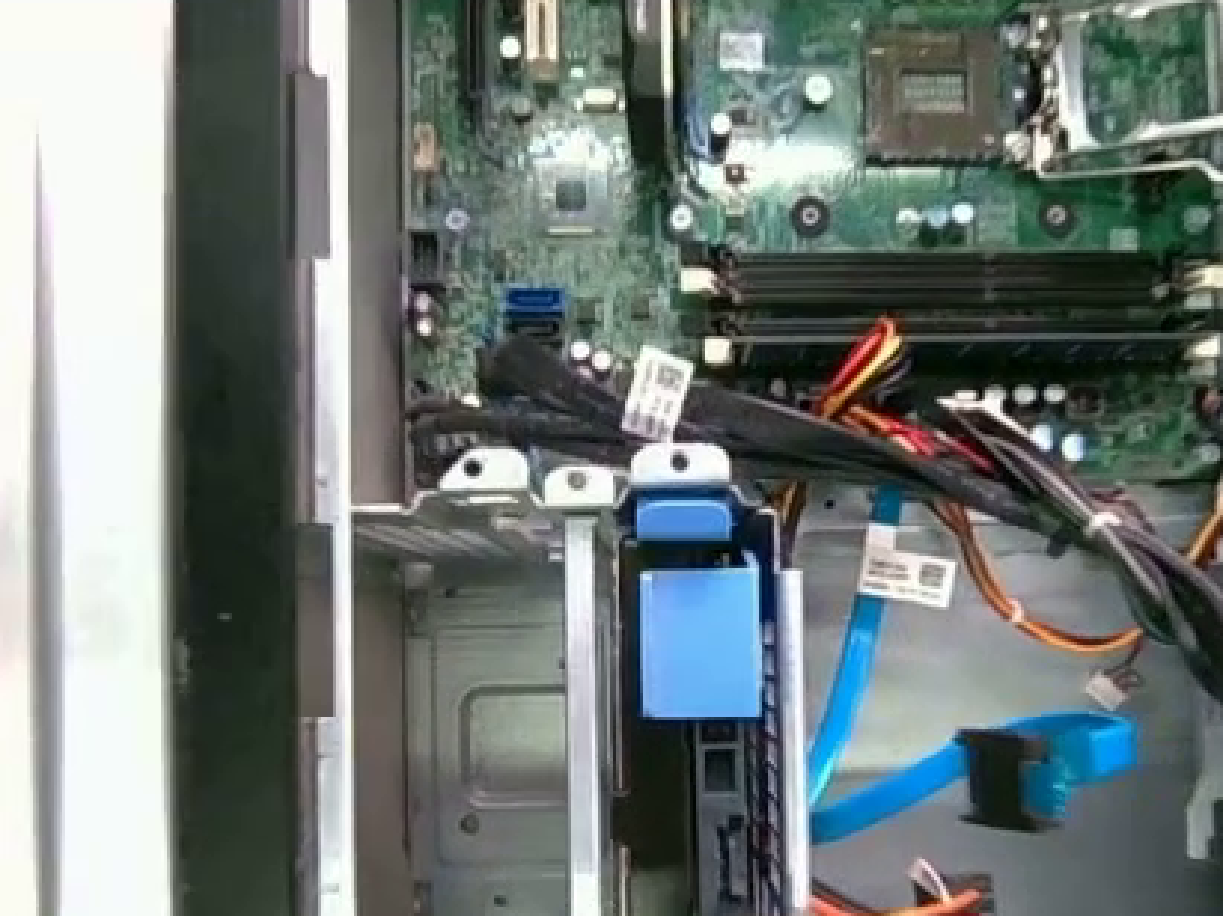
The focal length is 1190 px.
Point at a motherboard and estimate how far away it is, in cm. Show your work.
Pixel: (730, 99)
Edge pixels: (412, 169), (1197, 169)
Span in pixels = 1197 - 412 = 785 px
Actual span ≈ 23.3 cm
Distance from the camera = focal length * actual span / span in pixels = 1190 * 23.3 / 785 = 35.3 cm
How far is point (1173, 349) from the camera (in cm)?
33.6
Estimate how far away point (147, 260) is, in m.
0.362
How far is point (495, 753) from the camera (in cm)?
35.4
